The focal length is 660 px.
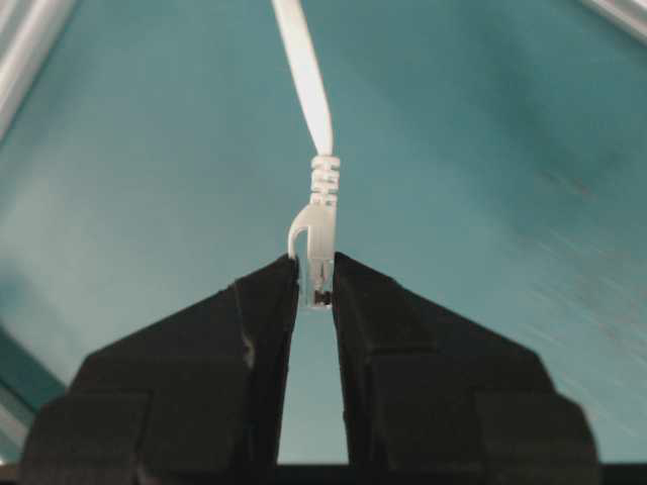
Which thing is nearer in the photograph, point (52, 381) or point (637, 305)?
point (637, 305)

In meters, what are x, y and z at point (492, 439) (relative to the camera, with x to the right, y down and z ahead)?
(0.019, 0.020, 0.071)

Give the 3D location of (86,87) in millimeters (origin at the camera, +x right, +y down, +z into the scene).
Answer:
(-87, -62, 246)

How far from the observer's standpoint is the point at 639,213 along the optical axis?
199 millimetres

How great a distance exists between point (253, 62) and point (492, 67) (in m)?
0.080

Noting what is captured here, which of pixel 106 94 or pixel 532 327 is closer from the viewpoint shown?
pixel 532 327

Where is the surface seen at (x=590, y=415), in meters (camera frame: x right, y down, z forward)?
(0.087, 0.052, 0.210)

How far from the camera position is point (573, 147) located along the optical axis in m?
0.202

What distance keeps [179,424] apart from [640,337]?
0.175m

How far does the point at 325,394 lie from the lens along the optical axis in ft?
0.774

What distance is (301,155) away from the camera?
227 mm

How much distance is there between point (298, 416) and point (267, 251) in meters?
0.062

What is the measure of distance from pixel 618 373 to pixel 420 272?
69 mm

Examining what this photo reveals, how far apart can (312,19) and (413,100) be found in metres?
0.044

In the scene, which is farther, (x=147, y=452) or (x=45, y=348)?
(x=45, y=348)

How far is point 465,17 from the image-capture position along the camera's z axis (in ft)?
0.676

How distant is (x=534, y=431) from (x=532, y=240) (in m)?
0.146

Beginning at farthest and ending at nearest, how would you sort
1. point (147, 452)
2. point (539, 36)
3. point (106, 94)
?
point (106, 94) > point (539, 36) > point (147, 452)

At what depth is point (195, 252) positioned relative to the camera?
24.3 cm

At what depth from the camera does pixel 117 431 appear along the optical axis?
7.0 cm

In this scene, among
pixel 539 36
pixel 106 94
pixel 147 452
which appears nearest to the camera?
pixel 147 452

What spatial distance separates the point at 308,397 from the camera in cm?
23.8

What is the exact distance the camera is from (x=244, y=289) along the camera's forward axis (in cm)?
11.4
